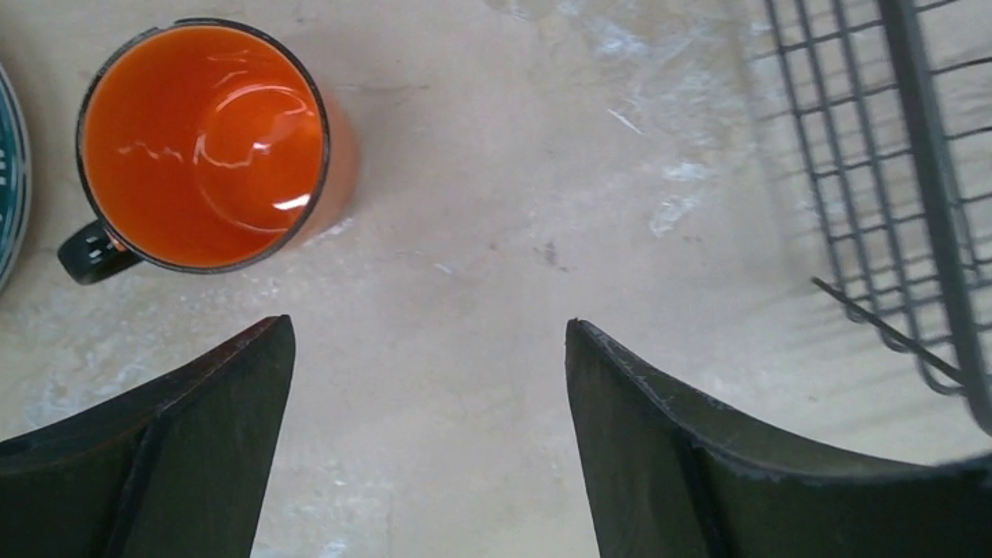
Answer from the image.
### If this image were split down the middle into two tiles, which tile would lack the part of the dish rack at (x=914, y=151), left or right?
left

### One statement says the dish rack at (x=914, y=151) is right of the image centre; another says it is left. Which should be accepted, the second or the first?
the first

